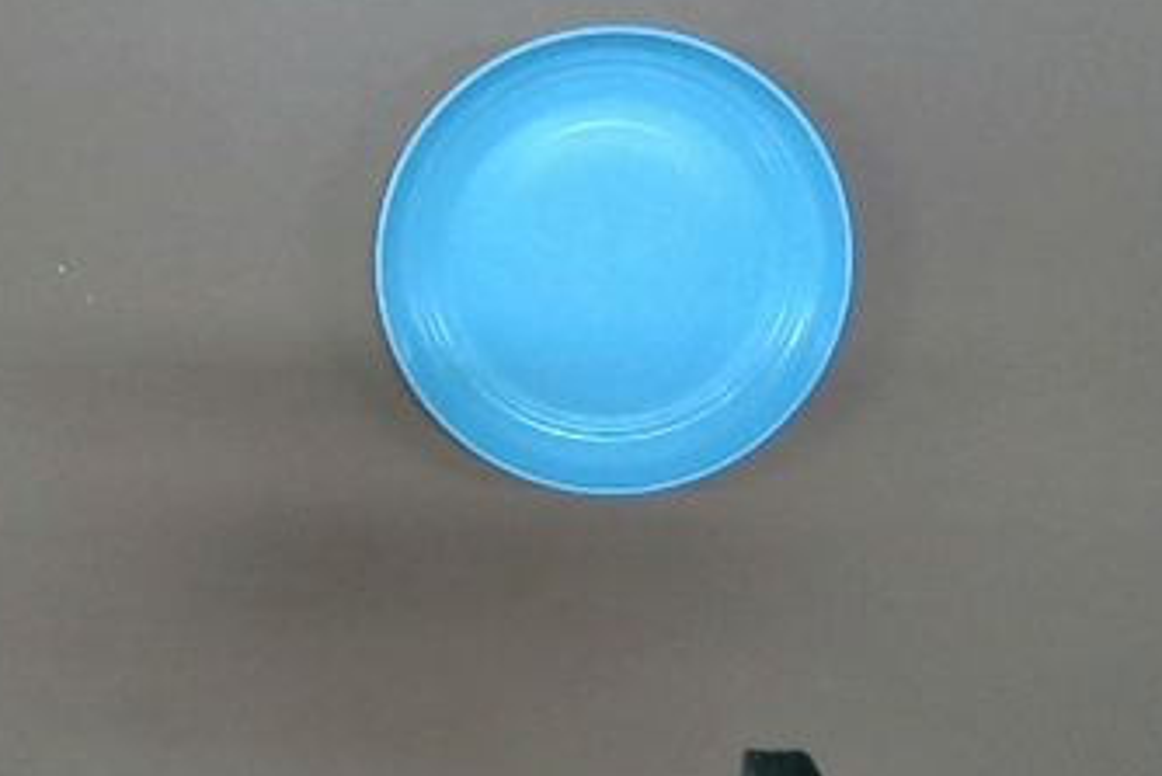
Query: Compute the depth of the blue plate located at (617, 231) in camera coordinates. Reply in plain English.
Result: The blue plate located at (617, 231) is at a depth of 576 millimeters.
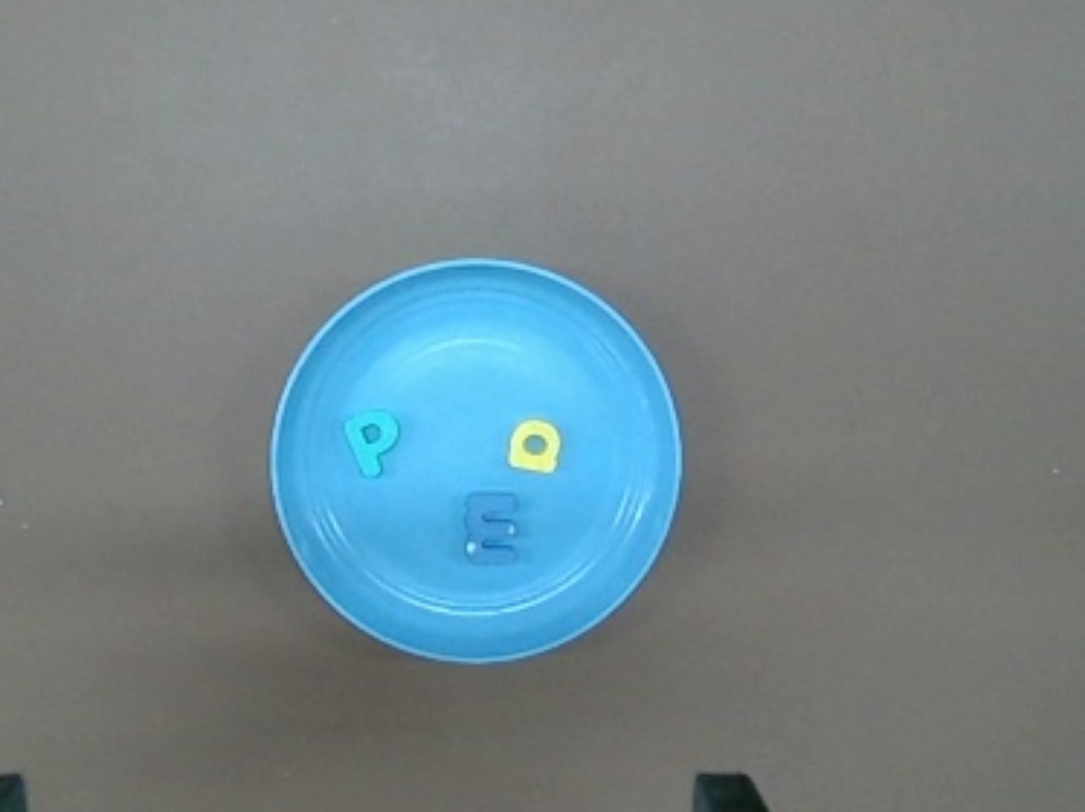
Query: Compute the depth of the blue plate located at (474, 436) in camera coordinates. Reply in plain English.
Result: The blue plate located at (474, 436) is at a depth of 559 millimeters.
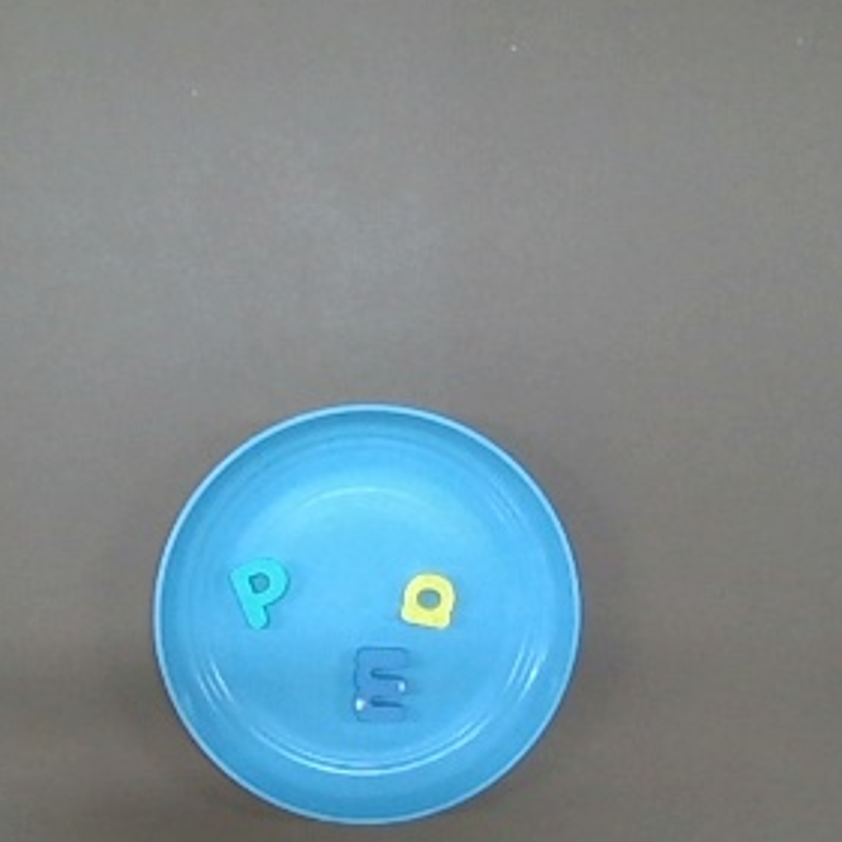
Query: Compute the depth of the blue plate located at (364, 531) in camera coordinates. Reply in plain English.
Result: The blue plate located at (364, 531) is at a depth of 553 millimeters.
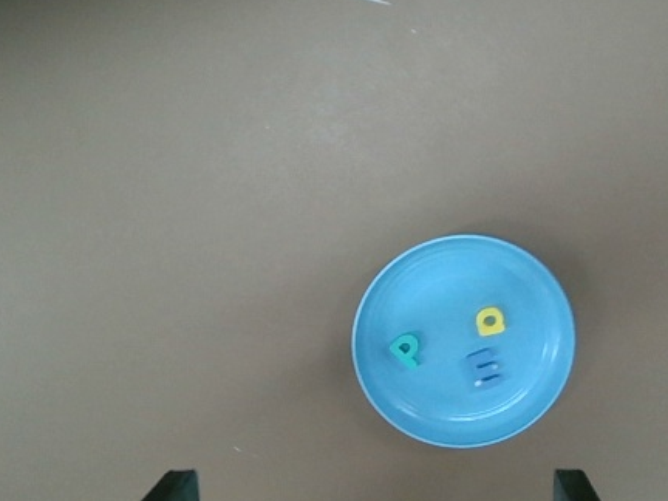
Query: Compute the depth of the blue plate located at (464, 328) in camera coordinates. Reply in plain English.
Result: The blue plate located at (464, 328) is at a depth of 548 millimeters.
